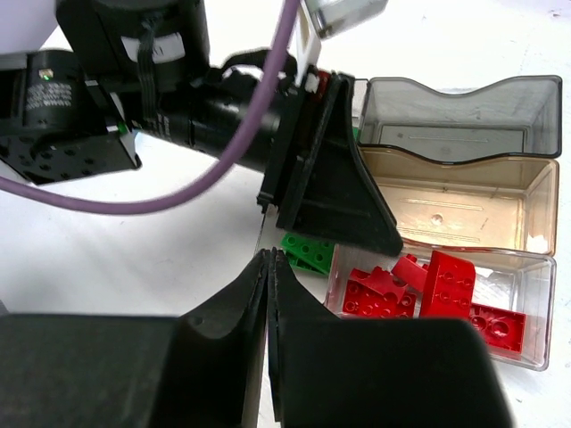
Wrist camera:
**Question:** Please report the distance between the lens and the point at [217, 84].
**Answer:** 21.3 centimeters.

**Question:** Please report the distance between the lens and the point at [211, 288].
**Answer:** 40.3 centimeters.

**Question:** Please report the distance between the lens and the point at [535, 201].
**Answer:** 29.7 centimeters.

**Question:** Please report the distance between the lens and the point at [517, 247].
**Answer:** 31.4 centimeters.

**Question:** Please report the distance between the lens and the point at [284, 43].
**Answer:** 15.2 centimeters.

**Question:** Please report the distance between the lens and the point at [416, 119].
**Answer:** 37.8 centimeters.

